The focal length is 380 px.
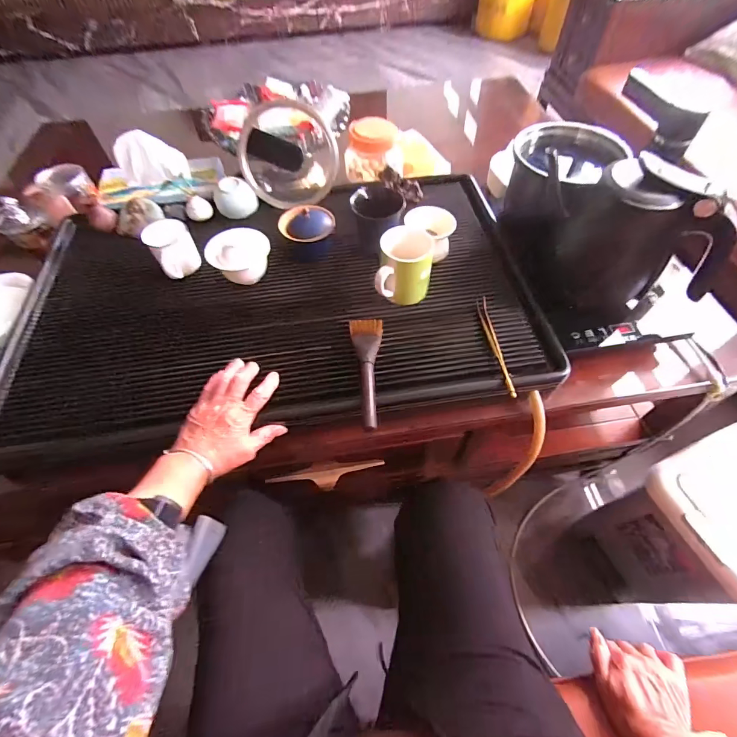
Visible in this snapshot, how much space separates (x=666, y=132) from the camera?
505 millimetres

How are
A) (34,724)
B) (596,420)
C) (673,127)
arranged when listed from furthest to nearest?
(596,420)
(673,127)
(34,724)

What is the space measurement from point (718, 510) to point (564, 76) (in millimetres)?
1643

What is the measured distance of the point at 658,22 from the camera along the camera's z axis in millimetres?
1308

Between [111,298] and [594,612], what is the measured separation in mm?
1150

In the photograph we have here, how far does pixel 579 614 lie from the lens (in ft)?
2.618

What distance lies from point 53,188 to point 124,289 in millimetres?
213

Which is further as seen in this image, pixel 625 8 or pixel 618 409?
pixel 625 8

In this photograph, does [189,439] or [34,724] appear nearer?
[34,724]

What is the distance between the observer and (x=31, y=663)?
20.9 centimetres

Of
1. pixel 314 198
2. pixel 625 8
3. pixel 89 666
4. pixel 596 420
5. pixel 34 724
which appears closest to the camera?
pixel 34 724

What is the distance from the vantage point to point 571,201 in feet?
1.717

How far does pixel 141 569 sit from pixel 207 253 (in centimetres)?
44.2

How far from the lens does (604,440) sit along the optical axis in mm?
793

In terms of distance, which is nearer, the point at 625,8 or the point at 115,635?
the point at 115,635

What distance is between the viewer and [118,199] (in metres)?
0.722

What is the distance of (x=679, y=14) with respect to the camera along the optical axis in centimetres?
128.3

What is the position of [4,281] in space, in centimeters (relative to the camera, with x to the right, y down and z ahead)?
(-58.9, -14.1, 61.6)

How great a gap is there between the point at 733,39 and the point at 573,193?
4.769 ft

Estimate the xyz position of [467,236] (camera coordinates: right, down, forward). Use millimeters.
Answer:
(184, -247, 709)

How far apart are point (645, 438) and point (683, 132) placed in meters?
0.547

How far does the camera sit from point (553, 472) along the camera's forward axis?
89.4 cm

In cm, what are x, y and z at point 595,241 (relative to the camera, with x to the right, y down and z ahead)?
(30.0, -16.8, 50.3)
